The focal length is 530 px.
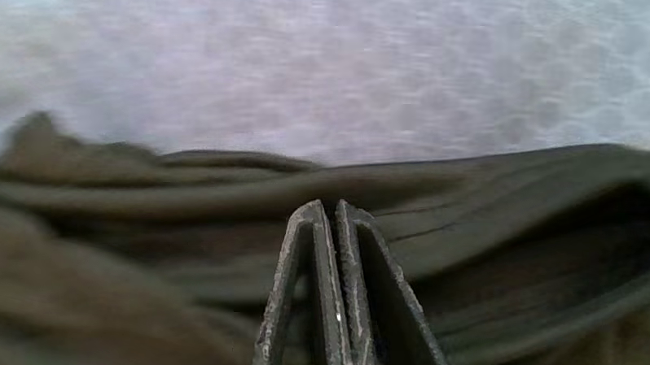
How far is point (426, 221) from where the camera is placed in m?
0.119

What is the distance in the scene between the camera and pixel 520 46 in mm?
136

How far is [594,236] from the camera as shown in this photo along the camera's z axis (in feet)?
0.396

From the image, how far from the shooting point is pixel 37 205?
0.121 m

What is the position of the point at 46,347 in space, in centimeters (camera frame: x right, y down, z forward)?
(-7.1, 4.2, 12.6)

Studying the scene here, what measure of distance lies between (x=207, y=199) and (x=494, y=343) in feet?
0.234

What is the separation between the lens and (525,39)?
137 mm

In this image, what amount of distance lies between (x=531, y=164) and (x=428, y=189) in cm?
2.3

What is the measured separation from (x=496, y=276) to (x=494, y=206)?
0.016 m

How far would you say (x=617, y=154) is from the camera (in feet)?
0.388

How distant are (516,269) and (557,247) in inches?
0.40

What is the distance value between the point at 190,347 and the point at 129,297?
0.062 ft

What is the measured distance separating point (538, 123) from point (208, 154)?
0.275 feet

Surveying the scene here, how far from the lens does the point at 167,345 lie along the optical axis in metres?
0.123

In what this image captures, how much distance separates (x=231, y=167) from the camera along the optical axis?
0.123 metres

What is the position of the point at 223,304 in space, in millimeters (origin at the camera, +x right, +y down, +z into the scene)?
(-24, 29, 121)

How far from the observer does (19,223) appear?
120mm

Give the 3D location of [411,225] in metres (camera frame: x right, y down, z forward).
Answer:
(0.019, 0.010, 0.119)
